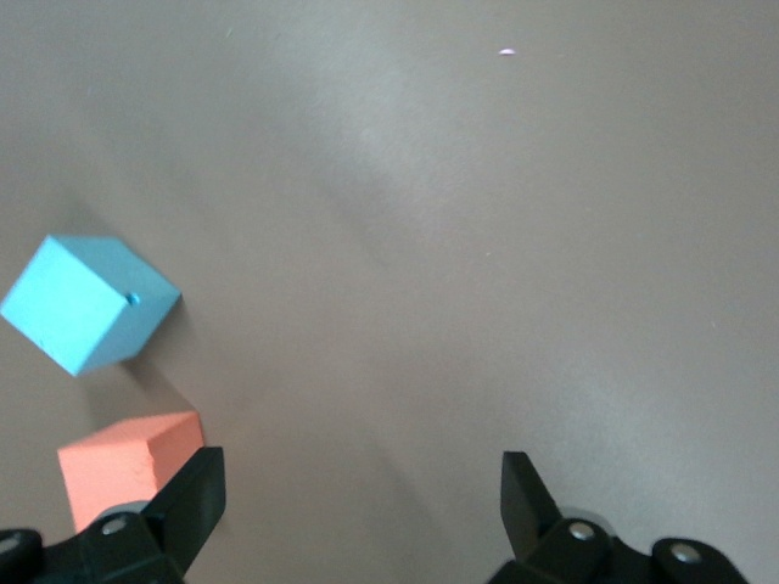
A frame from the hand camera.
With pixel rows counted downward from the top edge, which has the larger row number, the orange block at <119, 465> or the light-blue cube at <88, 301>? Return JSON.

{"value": "the orange block"}

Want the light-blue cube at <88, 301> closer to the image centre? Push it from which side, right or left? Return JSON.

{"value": "left"}

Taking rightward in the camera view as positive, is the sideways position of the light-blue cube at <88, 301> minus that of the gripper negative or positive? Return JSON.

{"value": "negative"}

